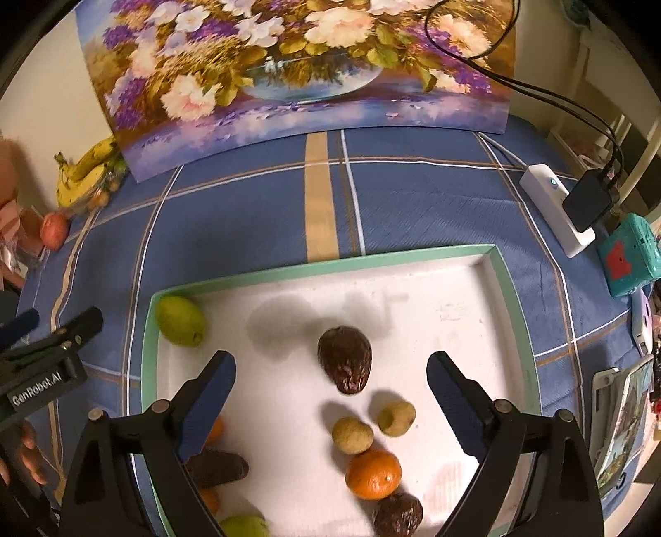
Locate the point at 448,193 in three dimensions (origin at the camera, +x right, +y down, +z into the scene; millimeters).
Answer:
(120, -91, 224)

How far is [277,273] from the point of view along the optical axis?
0.593ft

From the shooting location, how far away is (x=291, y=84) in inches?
9.02

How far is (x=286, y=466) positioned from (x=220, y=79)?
0.397m

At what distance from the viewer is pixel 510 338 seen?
16.2cm

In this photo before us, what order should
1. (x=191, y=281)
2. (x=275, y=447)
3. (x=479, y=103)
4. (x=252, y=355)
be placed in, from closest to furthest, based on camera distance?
1. (x=275, y=447)
2. (x=252, y=355)
3. (x=191, y=281)
4. (x=479, y=103)

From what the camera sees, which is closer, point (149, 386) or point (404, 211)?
point (149, 386)

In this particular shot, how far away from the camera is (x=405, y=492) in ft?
0.418

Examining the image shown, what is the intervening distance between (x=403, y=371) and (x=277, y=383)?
0.090 m

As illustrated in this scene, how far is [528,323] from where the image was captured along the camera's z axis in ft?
0.542

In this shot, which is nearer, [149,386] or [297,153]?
[149,386]

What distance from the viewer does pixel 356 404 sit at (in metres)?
0.160

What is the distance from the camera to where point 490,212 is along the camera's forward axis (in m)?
0.211

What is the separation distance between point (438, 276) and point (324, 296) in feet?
0.306

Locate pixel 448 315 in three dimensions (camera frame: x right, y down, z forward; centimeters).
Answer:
(9.1, 2.4, 17.8)

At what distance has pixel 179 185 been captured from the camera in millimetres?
277

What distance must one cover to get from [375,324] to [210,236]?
6.97 inches
